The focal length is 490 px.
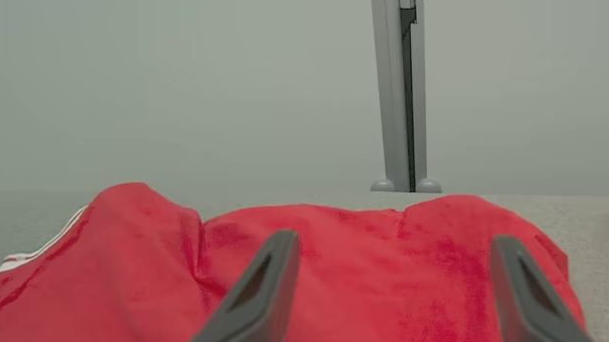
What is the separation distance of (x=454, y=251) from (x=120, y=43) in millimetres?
658

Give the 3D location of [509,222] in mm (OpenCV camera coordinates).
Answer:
(116, 28, 259)

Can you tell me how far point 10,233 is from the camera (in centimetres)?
45.4

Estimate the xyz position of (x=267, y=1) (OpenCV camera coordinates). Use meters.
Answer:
(-0.045, -0.222, 0.682)

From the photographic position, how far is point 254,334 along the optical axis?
81 millimetres

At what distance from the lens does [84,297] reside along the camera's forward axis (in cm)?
30.3

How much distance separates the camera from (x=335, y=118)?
0.715m

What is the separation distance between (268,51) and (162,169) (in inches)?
11.19

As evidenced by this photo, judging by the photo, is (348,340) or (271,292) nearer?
(271,292)

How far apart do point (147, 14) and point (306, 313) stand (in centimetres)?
62.6

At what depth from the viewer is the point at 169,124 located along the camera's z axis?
816 mm

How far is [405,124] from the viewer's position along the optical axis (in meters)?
0.695

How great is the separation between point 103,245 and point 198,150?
0.504 meters

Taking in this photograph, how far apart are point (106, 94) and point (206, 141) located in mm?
168

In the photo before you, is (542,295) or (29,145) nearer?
(542,295)

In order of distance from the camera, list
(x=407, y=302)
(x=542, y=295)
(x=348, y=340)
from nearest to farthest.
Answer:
(x=542, y=295) < (x=348, y=340) < (x=407, y=302)

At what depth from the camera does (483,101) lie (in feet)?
2.079

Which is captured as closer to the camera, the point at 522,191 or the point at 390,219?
the point at 390,219

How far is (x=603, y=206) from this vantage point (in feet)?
1.171

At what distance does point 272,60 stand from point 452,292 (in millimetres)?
524

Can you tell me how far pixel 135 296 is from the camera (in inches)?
10.89

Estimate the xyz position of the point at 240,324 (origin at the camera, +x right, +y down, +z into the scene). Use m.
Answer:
(-0.010, 0.025, 0.081)

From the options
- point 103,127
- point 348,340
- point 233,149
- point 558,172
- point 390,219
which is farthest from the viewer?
point 103,127
